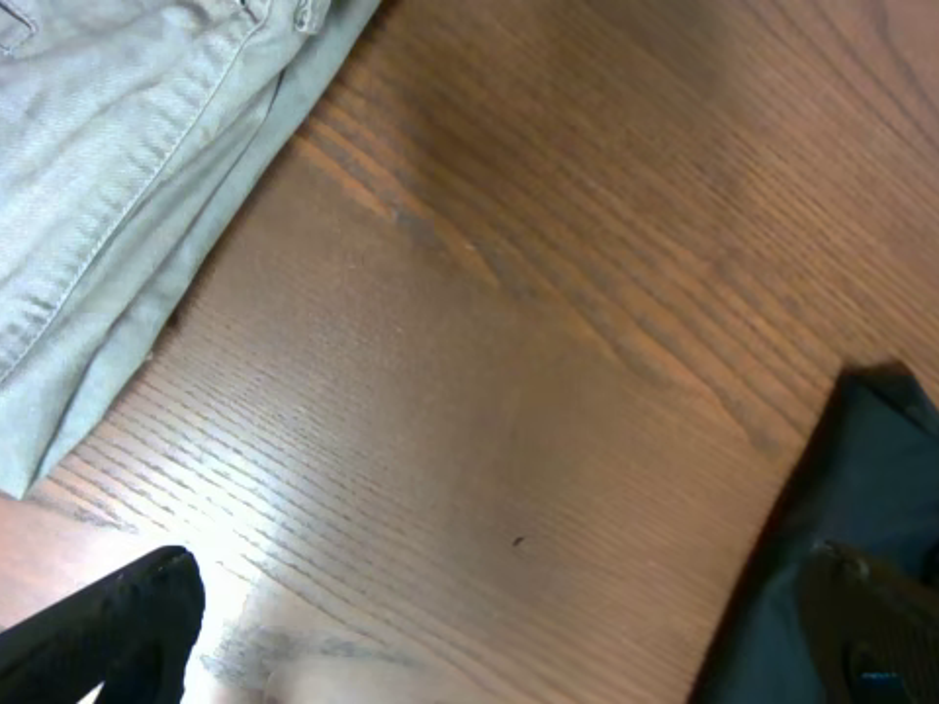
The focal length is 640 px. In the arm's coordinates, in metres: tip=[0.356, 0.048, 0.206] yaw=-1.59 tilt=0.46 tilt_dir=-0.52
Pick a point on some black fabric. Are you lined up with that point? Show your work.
Black fabric: pixel (891, 495)
Spot straight below the gripper: (395, 395)
Gap right in the picture ≈ 0.284 m
Gap up in the picture ≈ -0.063 m
Picture right, in the arm's axes = (cos(yaw), sin(yaw)) = (cos(-1.59), sin(-1.59)) = (-0.019, -1.000)
Picture up, in the arm's axes = (-sin(yaw), cos(yaw)) = (1.000, -0.019)
Move = gap right × picture right + gap up × picture up = 0.284 × (-0.019, -1.000) + (-0.063) × (1.000, -0.019) = (-0.068, -0.283) m
Goal = tip + move = (0.356, 0.048) + (-0.068, -0.283) = (0.288, -0.235) m
Distance to move = √((-0.068)² + (-0.283)²) = 0.291 m
Lined up (within 0.02 m)? 0.291 ≥ 0.02, so no
